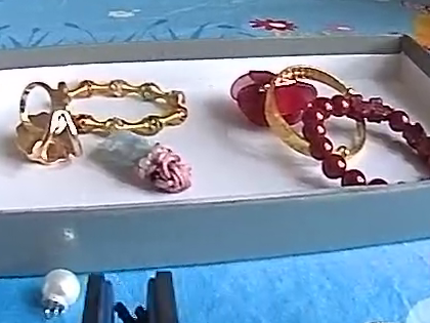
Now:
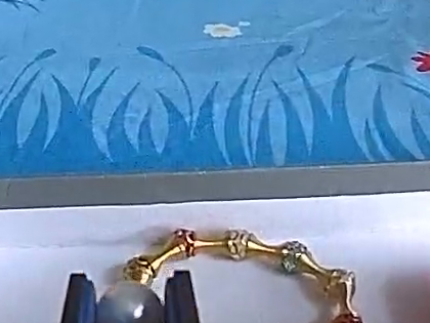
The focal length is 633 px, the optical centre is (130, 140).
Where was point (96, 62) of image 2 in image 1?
[37, 29]
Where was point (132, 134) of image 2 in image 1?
hidden
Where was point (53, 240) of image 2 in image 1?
[12, 87]
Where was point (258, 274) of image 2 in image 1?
[130, 101]
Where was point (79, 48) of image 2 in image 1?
[25, 23]
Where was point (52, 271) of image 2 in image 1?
[11, 100]
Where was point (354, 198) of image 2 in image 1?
[185, 61]
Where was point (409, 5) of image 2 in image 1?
out of view
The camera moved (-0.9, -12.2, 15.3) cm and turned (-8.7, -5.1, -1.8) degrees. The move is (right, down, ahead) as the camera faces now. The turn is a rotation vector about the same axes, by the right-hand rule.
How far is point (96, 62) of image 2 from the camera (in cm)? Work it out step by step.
In image 1: (37, 29)
Lens distortion: small
Without the rotation = (37, 29) rotated by (8.7, 5.1, 1.8) degrees = (97, -74)
Parallax in y = -74 − 62 = -136 px
Pixels from centre = -74 − 140 = -214 px
Depth = (focal length × move down − pixels from centre × move ahead) ÷ parallax = (633 × (-12.2) − (-214) × 15.3) ÷ (-136) = (-7722.6 − (-3274.2)) ÷ (-136) = -4448.4 ÷ (-136) = 32.7 cm
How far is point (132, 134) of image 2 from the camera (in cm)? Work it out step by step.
In image 1: hidden, so can't triangulate
Depth by eye ≈ 27.7 cm
